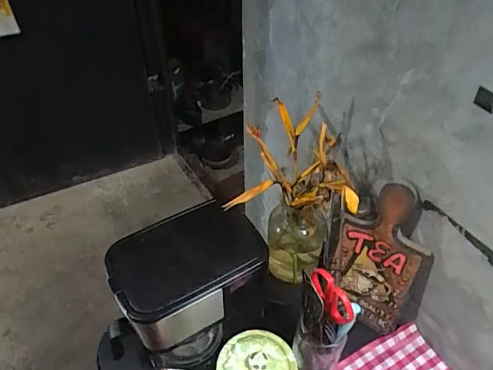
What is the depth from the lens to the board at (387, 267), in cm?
68.3
